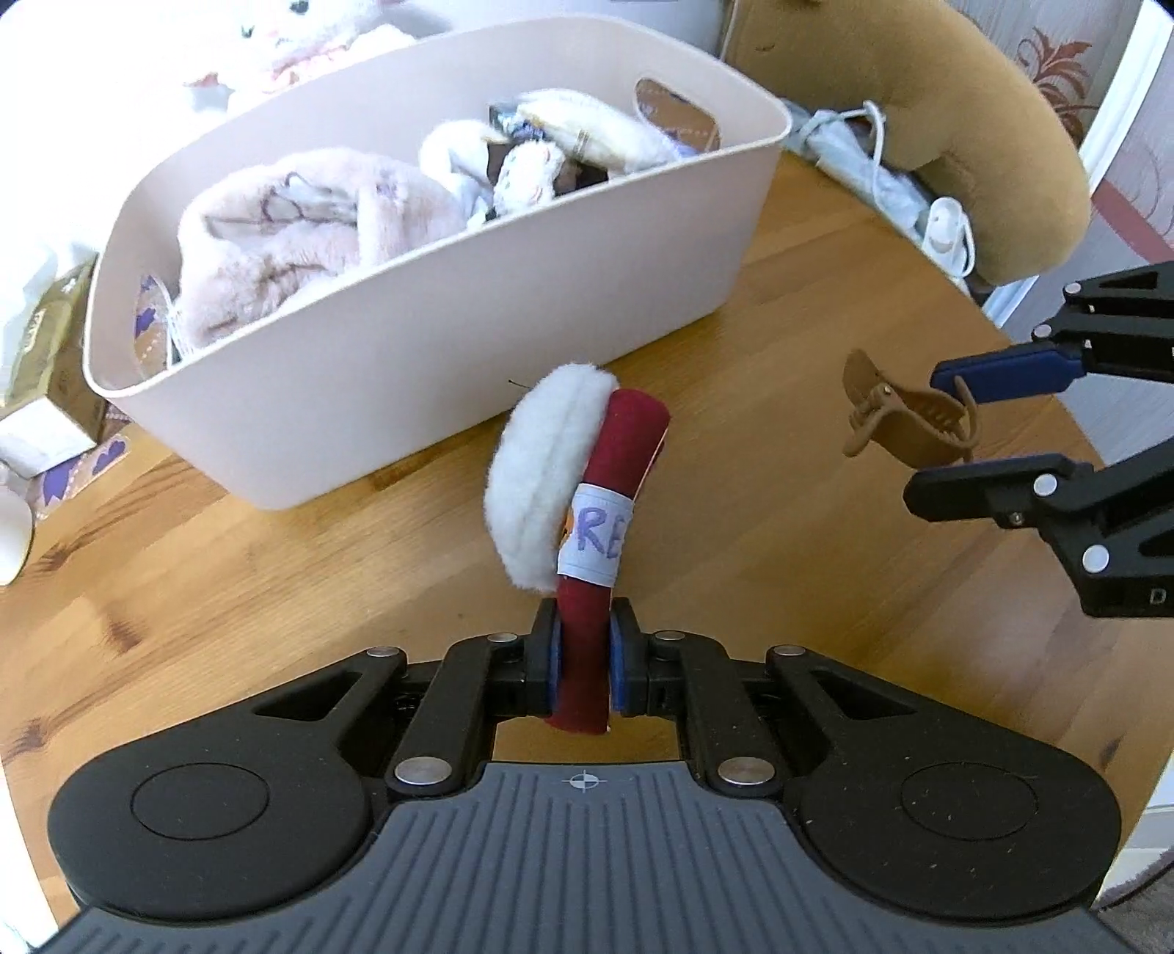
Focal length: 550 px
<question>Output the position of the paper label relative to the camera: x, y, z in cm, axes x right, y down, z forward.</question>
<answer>0.2, 0.5, 12.6</answer>
